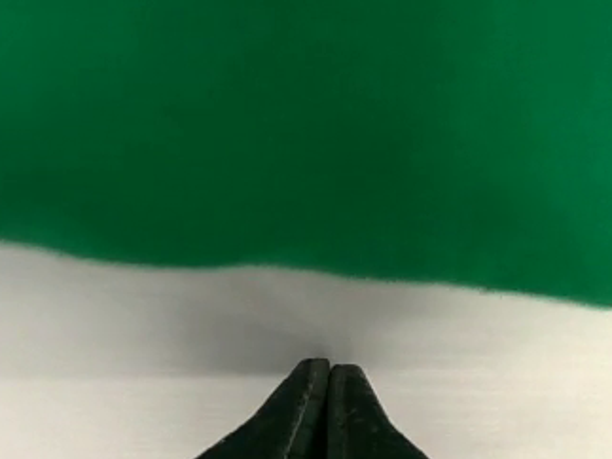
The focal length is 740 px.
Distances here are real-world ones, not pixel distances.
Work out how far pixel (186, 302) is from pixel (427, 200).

About 5.1 cm

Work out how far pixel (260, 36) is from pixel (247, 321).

About 5.7 cm

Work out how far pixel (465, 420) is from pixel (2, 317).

About 9.8 cm

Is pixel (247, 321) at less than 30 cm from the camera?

Yes

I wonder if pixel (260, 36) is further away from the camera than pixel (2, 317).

No

